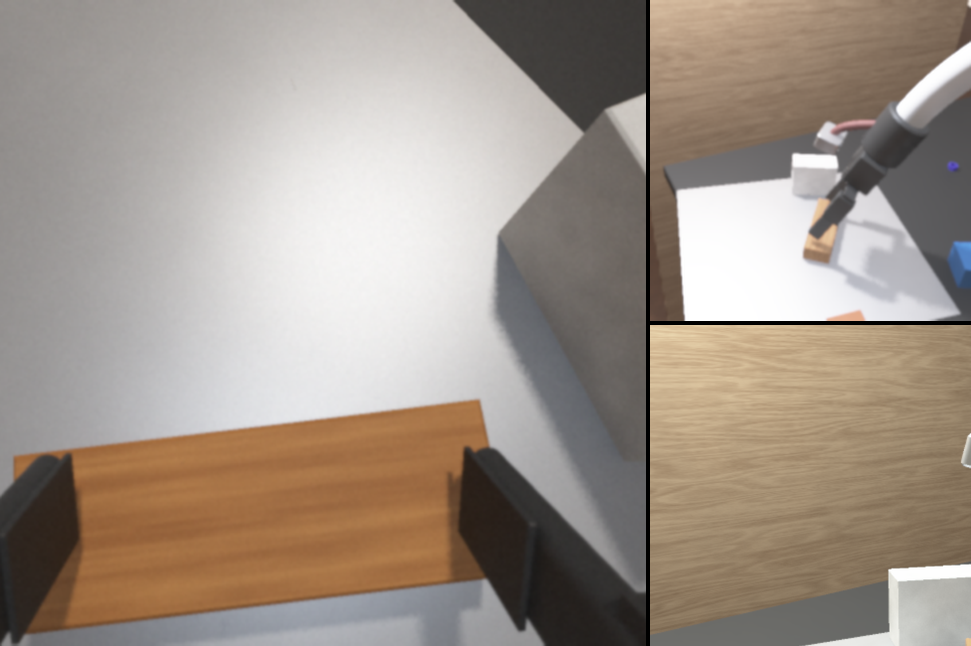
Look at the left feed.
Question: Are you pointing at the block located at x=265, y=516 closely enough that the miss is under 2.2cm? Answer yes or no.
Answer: Yes.

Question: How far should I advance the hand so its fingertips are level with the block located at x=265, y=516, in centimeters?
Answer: Approximately 0.6cm.

